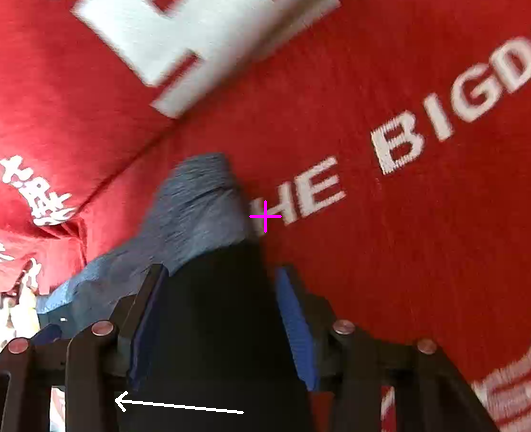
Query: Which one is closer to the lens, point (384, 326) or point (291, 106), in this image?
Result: point (384, 326)
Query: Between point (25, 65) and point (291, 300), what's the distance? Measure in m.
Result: 0.290
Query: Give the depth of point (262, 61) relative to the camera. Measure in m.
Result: 0.212
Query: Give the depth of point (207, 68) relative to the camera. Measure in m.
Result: 0.213
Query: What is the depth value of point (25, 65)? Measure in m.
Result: 0.175
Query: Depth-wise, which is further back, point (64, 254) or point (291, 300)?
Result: point (64, 254)
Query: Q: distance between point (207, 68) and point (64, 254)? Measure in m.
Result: 0.459
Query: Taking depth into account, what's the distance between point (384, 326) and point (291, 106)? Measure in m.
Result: 0.152
